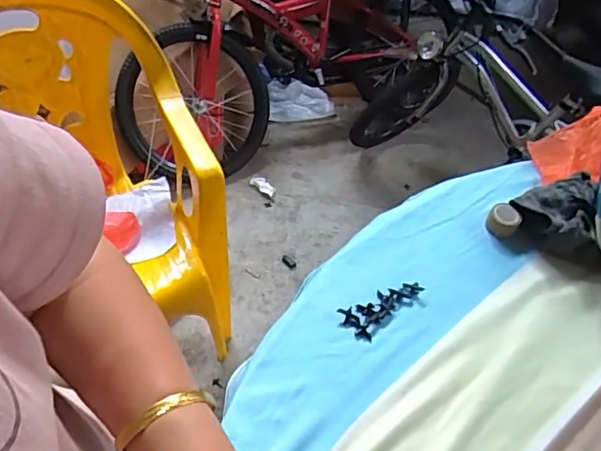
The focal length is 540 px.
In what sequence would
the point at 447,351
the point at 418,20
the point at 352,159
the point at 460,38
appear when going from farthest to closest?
the point at 418,20
the point at 352,159
the point at 460,38
the point at 447,351

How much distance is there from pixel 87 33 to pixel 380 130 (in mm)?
1206

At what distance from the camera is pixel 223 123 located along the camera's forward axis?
6.196 feet

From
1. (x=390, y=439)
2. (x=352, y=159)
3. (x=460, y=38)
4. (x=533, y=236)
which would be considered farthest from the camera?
(x=352, y=159)

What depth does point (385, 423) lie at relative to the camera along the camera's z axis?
0.52 meters

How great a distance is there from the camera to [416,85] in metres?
1.78

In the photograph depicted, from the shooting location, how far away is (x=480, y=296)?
2.042 feet

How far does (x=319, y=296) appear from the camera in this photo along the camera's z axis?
606 mm

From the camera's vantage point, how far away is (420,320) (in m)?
0.60

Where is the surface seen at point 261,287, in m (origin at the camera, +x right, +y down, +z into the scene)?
(-0.118, 0.185, 1.615)

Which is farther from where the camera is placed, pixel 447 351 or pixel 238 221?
pixel 238 221

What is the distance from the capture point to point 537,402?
538mm

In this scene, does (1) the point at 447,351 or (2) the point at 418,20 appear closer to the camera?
(1) the point at 447,351

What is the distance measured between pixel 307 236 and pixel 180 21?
808 mm

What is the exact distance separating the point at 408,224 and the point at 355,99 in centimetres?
167.7

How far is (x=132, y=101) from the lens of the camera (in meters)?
1.74

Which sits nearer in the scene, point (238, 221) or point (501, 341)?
point (501, 341)

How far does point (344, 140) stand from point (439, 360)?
5.214ft

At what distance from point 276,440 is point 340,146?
1654mm

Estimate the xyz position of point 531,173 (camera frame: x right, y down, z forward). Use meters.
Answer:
(0.325, -0.074, 0.758)

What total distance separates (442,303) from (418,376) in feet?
0.32

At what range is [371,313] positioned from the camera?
0.59 metres

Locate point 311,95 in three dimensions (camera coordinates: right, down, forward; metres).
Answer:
(0.046, -0.532, 2.201)
